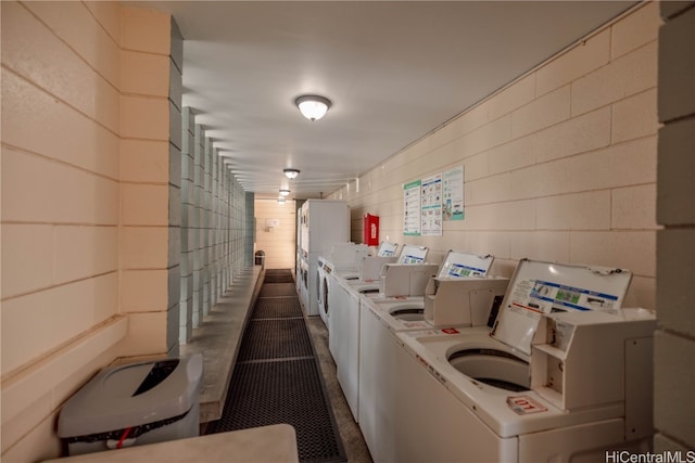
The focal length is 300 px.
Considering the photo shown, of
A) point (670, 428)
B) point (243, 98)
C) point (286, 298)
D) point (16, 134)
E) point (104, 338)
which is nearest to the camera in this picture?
point (670, 428)

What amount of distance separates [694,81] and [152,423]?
1.63m

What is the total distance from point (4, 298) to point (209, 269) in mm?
2748

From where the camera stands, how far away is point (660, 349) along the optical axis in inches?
23.3

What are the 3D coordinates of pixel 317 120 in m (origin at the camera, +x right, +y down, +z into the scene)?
(-0.28, -1.02, 2.79)

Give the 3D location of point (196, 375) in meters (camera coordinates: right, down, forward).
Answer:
(-0.60, 0.57, 1.20)

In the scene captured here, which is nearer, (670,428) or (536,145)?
(670,428)

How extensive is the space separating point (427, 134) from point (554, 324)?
239 cm

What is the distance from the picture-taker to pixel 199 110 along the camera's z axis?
8.27ft

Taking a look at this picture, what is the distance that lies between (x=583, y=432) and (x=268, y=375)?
2.54 metres

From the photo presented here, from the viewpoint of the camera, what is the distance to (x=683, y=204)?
0.56m

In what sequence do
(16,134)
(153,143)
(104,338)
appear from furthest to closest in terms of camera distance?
(153,143) → (104,338) → (16,134)

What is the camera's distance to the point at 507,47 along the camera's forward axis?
158 cm

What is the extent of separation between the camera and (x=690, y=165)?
21.8 inches

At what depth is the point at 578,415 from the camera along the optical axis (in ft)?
2.93

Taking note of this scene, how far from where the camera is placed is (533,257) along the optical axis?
1.75 metres

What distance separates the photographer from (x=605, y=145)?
139 centimetres

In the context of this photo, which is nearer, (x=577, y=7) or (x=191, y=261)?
(x=577, y=7)

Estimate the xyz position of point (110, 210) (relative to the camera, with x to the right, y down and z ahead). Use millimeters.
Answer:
(-1032, -90, 1316)

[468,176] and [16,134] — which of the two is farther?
[468,176]

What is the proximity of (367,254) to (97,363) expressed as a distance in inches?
128

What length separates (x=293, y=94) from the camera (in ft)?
7.22

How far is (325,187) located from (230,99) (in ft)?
15.2
